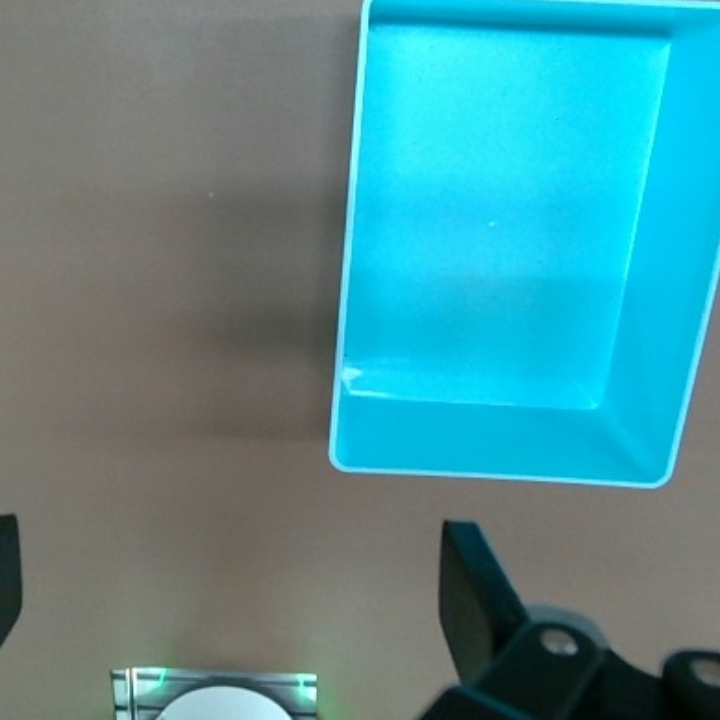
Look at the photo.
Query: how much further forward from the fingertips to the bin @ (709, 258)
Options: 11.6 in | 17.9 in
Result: 11.6 in
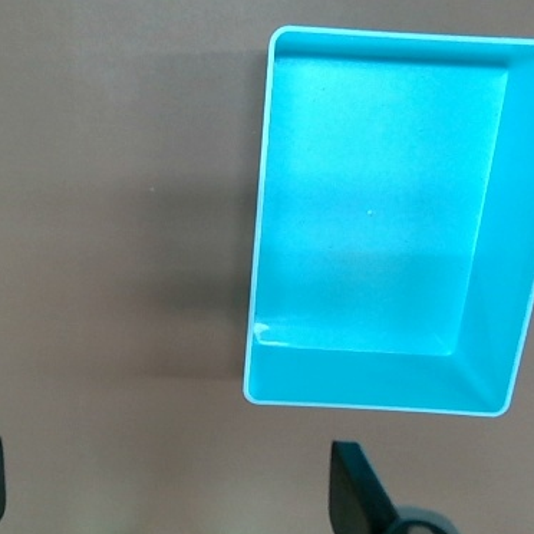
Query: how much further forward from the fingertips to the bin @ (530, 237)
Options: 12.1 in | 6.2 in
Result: 12.1 in
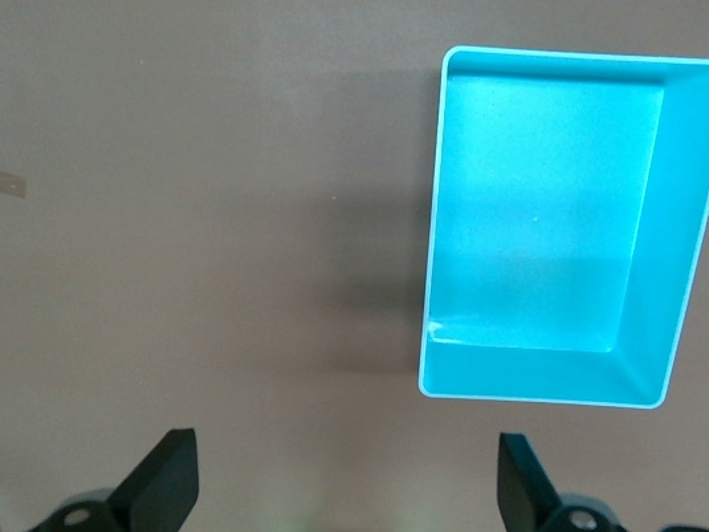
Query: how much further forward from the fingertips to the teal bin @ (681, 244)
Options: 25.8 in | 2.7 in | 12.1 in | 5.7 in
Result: 12.1 in
